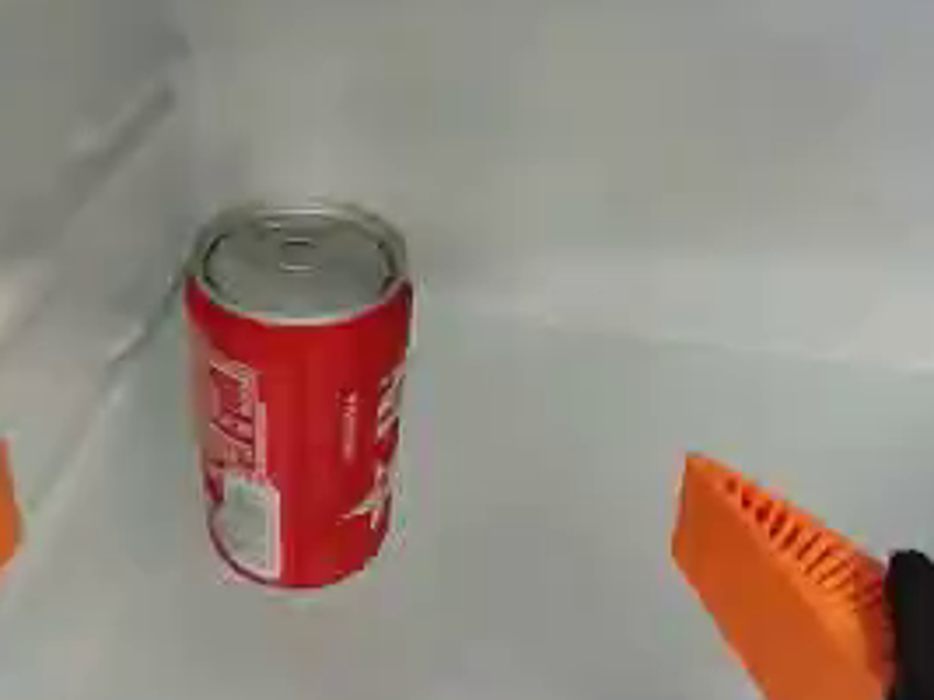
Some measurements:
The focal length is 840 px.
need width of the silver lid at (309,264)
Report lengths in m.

0.052m.

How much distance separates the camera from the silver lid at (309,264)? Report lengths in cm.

20.6cm.

